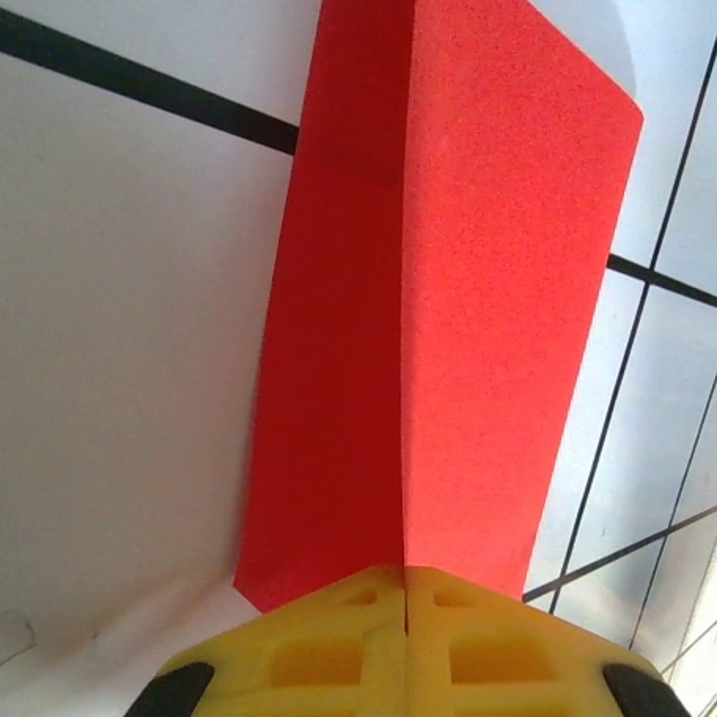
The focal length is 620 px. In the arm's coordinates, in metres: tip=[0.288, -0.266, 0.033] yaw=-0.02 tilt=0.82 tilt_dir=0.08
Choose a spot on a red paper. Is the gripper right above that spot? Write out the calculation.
Red paper: pixel (466, 147)
Where the gripper would land: (329, 552)
Error right in the picture ≈ 0.038 m
Error up in the picture ≈ 0.063 m
Picture right, in the arm's axes = (cos(yaw), sin(yaw)) = (cos(-0.02), sin(-0.02)) = (1.000, -0.020)
Picture up, in the arm's axes = (-sin(yaw), cos(yaw)) = (0.020, 1.000)
Move = error right × picture right + error up × picture up = 0.038 × (1.000, -0.020) + 0.063 × (0.020, 1.000) = (0.039, 0.062) m
Goal = tip + move = (0.288, -0.266) + (0.039, 0.062) = (0.327, -0.204) m
Distance to move = √(0.039² + 0.062²) = 0.073 m
Lined up (within 0.02 m)? 0.073 ≥ 0.02, so no
